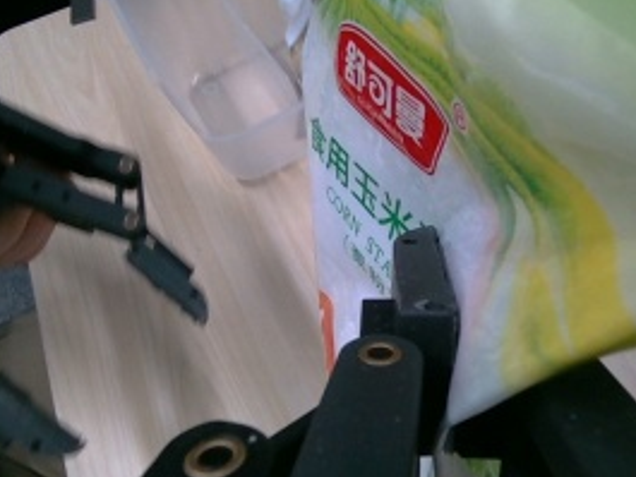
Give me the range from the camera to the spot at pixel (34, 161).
8.6 inches
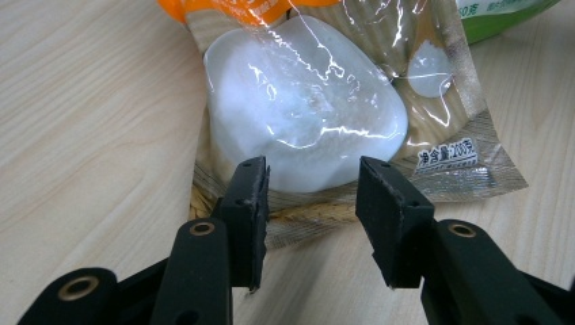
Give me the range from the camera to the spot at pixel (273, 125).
3.8 inches
